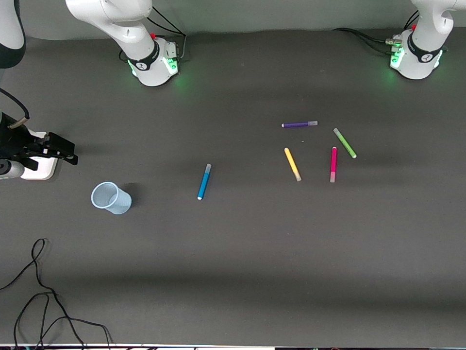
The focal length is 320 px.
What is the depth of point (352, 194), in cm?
107.9
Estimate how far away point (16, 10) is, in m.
0.48
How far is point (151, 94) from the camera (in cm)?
125.7
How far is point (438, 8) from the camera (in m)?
0.94
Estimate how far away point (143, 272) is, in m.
1.01
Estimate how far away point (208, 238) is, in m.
1.05
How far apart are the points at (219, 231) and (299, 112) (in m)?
0.53
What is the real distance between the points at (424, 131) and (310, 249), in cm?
59.5
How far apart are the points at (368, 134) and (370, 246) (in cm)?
40.2
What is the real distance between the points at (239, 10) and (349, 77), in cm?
50.9
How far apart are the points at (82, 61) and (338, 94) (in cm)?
107.6
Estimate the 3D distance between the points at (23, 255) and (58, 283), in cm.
16.8
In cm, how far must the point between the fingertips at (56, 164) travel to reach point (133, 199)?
42.8
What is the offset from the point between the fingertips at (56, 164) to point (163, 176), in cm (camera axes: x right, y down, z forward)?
7.5, 2.8, 44.2
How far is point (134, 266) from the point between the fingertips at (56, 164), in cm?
45.7
